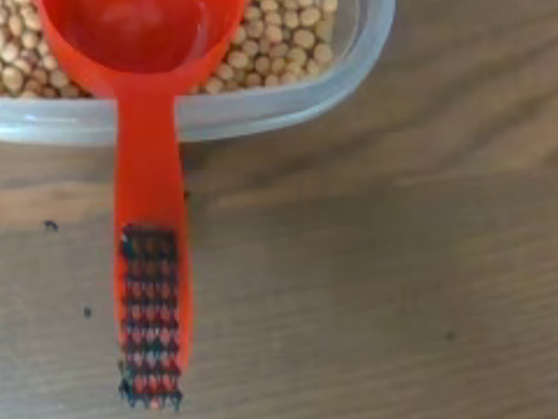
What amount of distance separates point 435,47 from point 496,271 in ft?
0.316

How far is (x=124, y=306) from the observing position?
20.1 cm

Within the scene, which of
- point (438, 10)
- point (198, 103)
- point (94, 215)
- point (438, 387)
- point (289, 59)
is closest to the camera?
point (198, 103)

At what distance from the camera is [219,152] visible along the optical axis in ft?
0.990

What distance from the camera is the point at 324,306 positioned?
303 millimetres

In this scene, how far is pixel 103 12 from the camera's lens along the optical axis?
23.3cm

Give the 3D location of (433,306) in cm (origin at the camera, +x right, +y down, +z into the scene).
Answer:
(6.1, 3.9, 31.5)

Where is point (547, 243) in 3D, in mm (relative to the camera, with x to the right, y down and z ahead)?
(110, 15, 333)

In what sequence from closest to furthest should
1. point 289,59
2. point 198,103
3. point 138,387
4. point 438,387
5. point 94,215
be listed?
point 138,387, point 198,103, point 289,59, point 94,215, point 438,387

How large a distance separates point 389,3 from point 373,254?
106 mm

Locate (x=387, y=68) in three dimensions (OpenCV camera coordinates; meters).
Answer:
(0.043, -0.058, 0.327)

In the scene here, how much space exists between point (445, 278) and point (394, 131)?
63 mm

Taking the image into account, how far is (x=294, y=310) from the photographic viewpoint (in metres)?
0.300

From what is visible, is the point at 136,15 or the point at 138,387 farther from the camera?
the point at 136,15

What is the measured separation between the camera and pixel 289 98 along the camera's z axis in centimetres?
23.4

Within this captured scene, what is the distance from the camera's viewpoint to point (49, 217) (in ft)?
0.916

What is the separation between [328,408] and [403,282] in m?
0.059

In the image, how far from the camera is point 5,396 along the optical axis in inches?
10.43

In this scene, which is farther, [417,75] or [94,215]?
[417,75]

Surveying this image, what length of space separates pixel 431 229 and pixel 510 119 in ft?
0.197

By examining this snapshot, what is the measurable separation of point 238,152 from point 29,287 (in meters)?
0.098

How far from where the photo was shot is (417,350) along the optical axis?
1.019 feet

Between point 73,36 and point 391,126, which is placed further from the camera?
point 391,126
